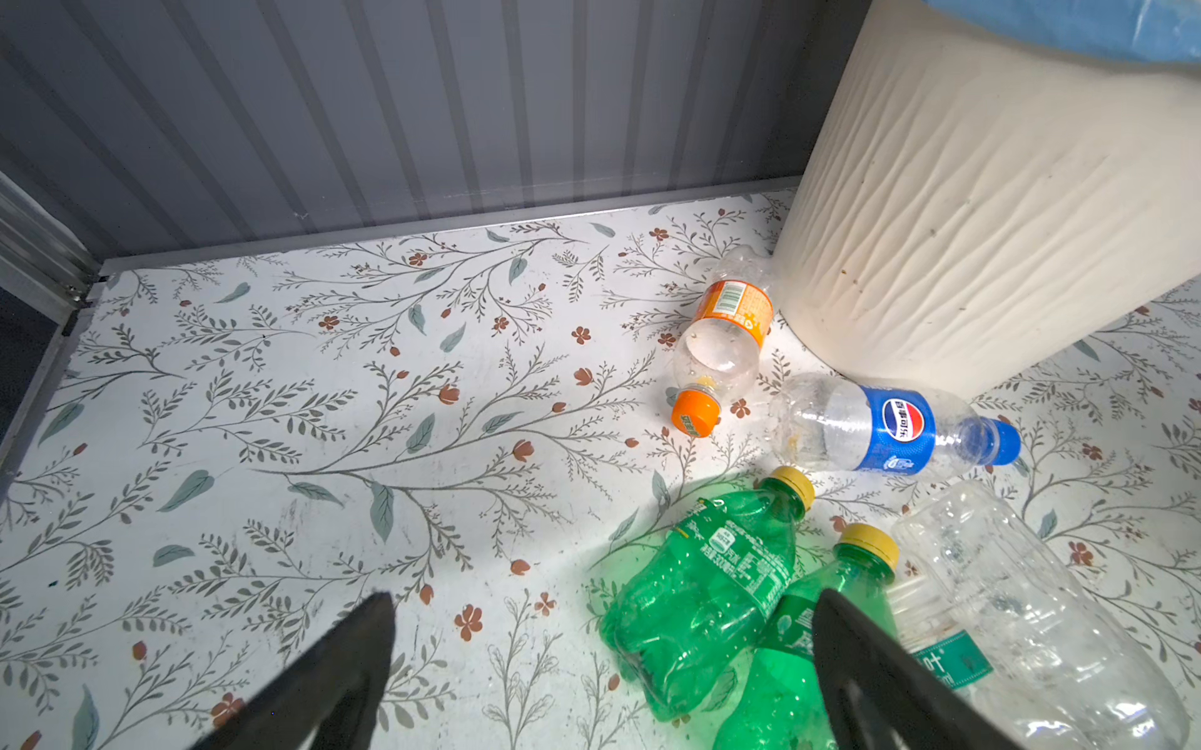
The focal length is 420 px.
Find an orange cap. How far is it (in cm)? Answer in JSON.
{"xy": [698, 412], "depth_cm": 28.2}
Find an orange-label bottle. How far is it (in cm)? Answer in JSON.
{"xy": [735, 300], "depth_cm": 31.2}
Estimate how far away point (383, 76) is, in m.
0.35
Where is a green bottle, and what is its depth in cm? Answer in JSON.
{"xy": [690, 610], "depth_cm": 22.2}
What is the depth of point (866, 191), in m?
0.27
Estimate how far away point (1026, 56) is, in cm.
17.8
